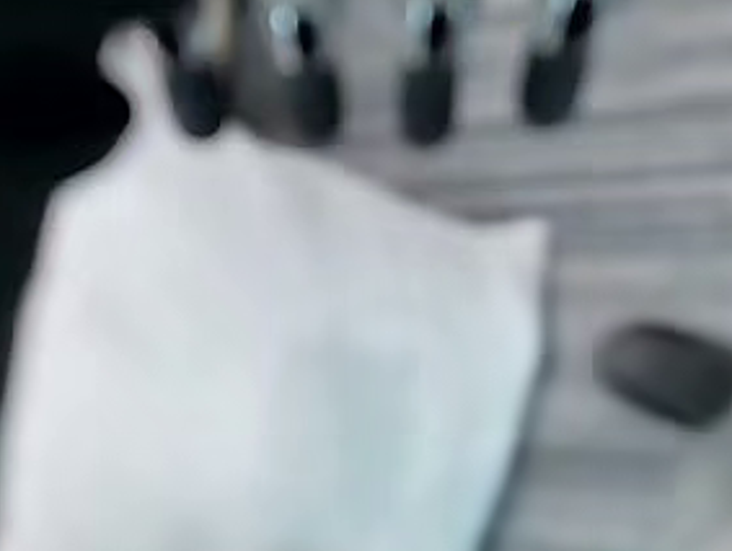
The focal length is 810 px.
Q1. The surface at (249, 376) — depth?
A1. 45.9 cm

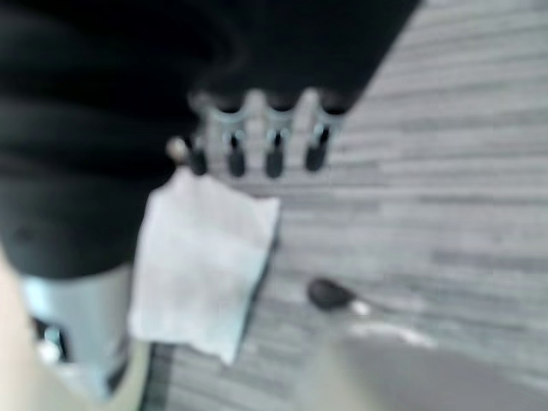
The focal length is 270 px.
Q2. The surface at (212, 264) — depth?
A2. 53.5 cm

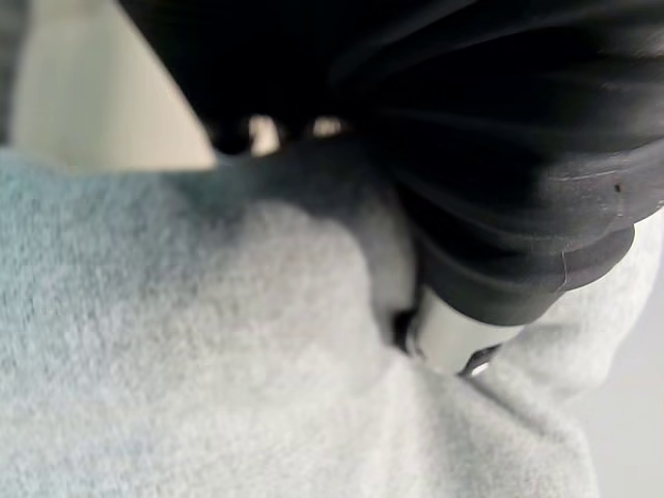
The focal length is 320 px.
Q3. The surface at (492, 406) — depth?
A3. 10.5 cm

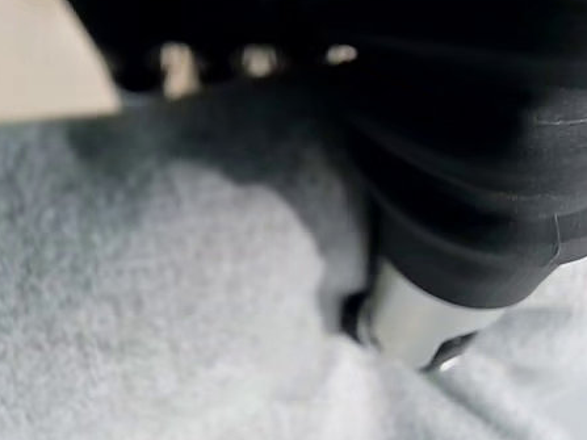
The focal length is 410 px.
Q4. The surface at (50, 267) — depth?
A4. 6.1 cm

